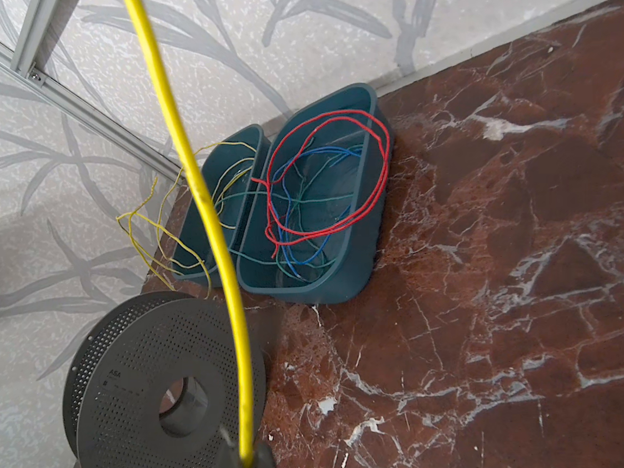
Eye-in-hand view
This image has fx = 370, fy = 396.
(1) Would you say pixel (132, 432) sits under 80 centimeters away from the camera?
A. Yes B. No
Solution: A
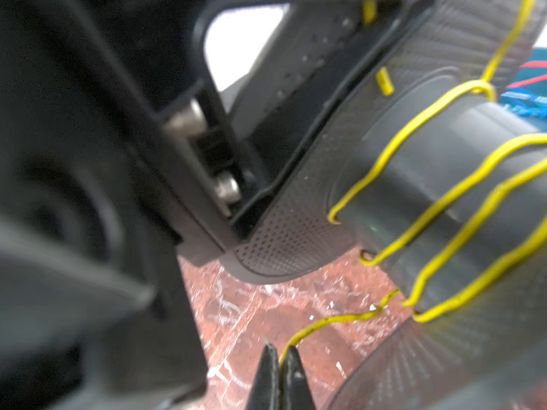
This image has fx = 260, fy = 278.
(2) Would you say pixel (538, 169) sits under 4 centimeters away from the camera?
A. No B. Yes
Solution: A
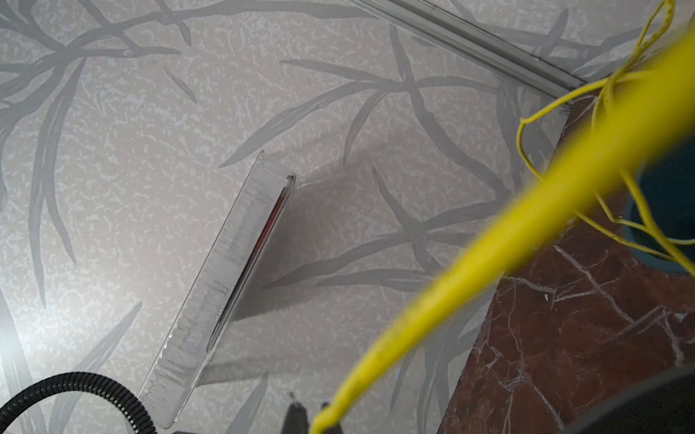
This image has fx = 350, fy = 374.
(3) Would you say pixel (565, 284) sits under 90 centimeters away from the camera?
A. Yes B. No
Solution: A
